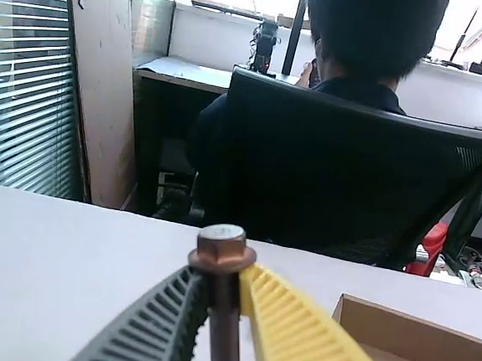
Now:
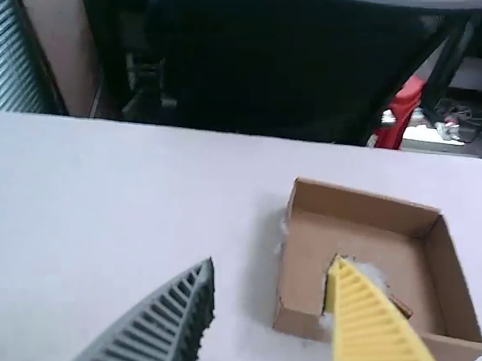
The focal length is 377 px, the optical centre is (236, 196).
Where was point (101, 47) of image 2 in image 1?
[139, 161]
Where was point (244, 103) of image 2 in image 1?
[275, 218]
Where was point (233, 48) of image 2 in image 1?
[272, 163]
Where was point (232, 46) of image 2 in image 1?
[271, 162]
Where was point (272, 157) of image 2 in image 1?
[309, 272]
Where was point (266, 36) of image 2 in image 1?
[305, 156]
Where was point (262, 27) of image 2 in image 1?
[303, 147]
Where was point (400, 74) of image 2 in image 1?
[436, 207]
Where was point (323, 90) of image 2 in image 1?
[357, 214]
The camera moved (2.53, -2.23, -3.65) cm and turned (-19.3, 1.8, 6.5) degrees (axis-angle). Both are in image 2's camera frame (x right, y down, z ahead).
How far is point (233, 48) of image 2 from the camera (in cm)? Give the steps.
Same point in image 1: (272, 163)
Lens distortion: small
Corrected for the turn = (272, 163) rotated by (19.3, -1.8, -6.5) degrees = (251, 23)
Parallax in y = 23 - 48 = -25 px
Pixels from centre = 23 - 196 = -173 px
Depth = (focal length * move down - pixels from centre * move ahead) / parallax = (377 * (-2.23) - (-173) * (-3.65)) / (-25) = (-840.71 - 631.45) / (-25) = -1472.16 / (-25) = 58.9 cm
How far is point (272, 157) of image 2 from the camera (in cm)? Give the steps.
Same point in image 1: (309, 272)
Lens distortion: small
Corrected for the turn = (309, 272) rotated by (19.3, -1.8, -6.5) degrees = (297, 136)
Parallax in x = 297 - 272 = 25 px
Pixels from centre = 297 - 236 = 61 px
Depth = (focal length * move right - pixels from centre * move ahead) / parallax = (377 * 2.53 - 61 * (-3.65)) / 25 = (953.81 - (-222.65)) / 25 = 1176.46 / 25 = 47.1 cm
